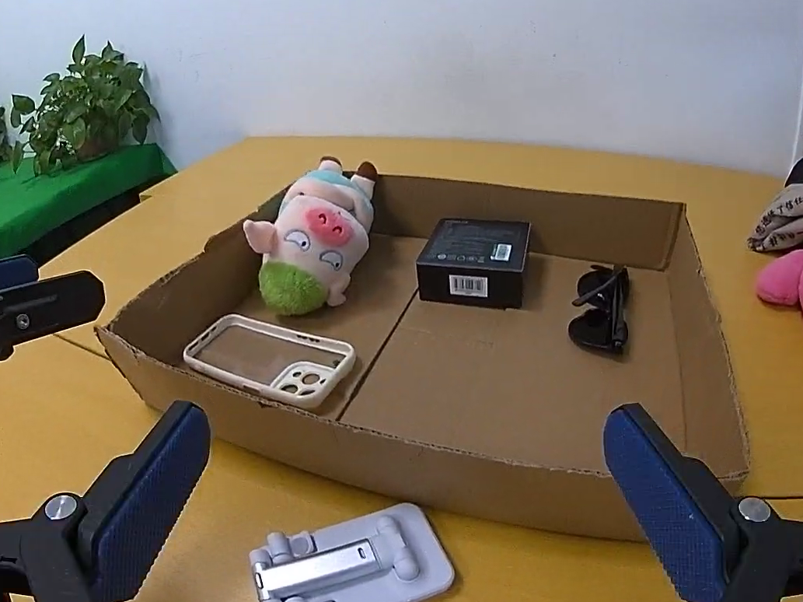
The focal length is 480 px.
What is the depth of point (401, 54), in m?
0.936
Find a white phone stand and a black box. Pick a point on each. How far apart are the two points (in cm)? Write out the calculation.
White phone stand: pixel (346, 573), depth ≈ 21.4 cm
Black box: pixel (472, 260), depth ≈ 43.5 cm
Difference across the image ≈ 19.1 cm
Depth difference = 43.5 − 21.4 = 22.1 cm
Distance = √(difference across the image² + depth difference²) = √(19.1² + 22.1²) = 29.2 cm
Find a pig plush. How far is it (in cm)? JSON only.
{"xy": [316, 239], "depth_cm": 41.7}
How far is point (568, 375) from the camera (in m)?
0.357
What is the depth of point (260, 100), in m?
1.090
